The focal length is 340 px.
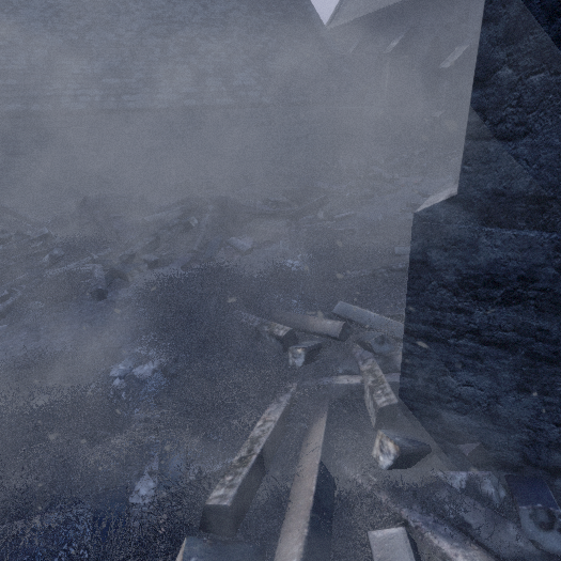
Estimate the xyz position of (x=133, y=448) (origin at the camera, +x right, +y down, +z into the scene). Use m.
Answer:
(-1.27, 1.45, 3.16)

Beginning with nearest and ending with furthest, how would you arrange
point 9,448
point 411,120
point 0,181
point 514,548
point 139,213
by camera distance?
point 514,548 → point 9,448 → point 139,213 → point 0,181 → point 411,120

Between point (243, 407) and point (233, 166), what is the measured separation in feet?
41.8

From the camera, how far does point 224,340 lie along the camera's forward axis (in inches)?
166

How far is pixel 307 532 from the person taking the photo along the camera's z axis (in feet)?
6.65

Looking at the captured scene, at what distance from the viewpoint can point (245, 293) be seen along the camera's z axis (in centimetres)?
517

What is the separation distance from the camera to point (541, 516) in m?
1.83

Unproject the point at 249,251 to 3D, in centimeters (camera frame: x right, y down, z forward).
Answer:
(-61, -61, 705)

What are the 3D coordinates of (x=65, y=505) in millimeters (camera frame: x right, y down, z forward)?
(-1553, 1634, 2704)

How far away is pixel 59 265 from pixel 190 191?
15.0 ft

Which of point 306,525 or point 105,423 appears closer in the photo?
point 306,525

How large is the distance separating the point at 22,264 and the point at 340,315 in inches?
236

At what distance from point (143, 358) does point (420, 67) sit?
18.7m

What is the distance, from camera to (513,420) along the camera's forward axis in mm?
2099

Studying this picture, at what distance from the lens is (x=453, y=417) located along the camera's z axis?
7.66 feet

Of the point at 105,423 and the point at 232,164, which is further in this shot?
the point at 232,164

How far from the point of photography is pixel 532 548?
6.56ft

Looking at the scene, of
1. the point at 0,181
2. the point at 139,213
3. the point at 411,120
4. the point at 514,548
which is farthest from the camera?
the point at 411,120

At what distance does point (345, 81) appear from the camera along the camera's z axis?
1447cm

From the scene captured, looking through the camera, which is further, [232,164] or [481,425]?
[232,164]

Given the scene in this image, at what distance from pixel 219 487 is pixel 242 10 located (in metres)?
19.1

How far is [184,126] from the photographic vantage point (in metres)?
13.2

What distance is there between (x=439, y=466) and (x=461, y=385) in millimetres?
832
